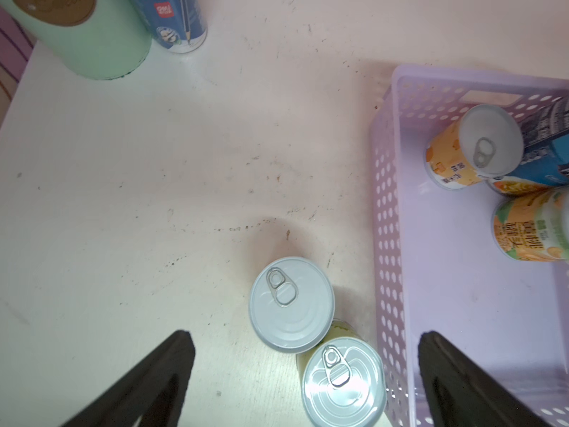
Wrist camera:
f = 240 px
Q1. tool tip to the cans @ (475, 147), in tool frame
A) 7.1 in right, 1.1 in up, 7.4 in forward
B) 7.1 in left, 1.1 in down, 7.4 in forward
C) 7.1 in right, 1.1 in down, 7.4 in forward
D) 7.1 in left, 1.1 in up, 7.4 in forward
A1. A

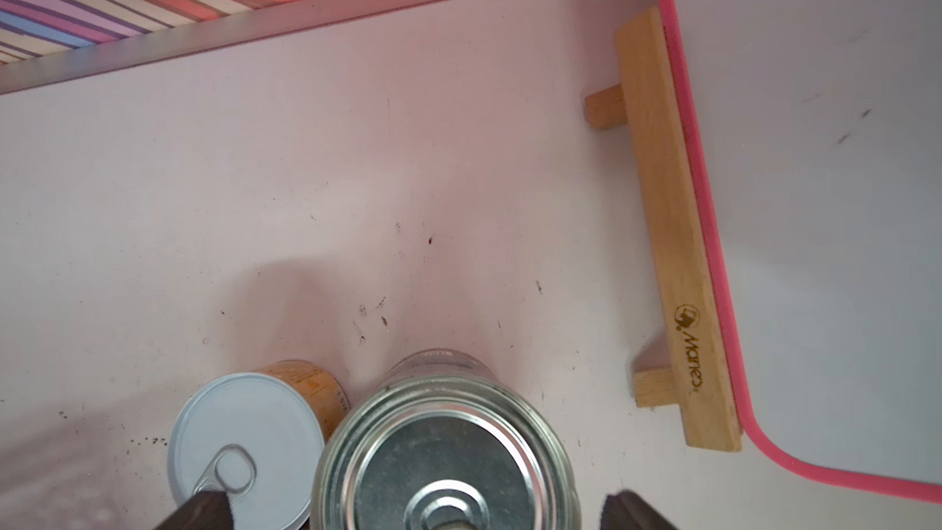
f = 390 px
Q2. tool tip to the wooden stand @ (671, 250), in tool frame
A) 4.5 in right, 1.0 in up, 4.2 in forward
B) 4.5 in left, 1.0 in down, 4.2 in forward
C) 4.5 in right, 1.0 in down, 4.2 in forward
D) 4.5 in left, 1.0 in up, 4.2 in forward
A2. A

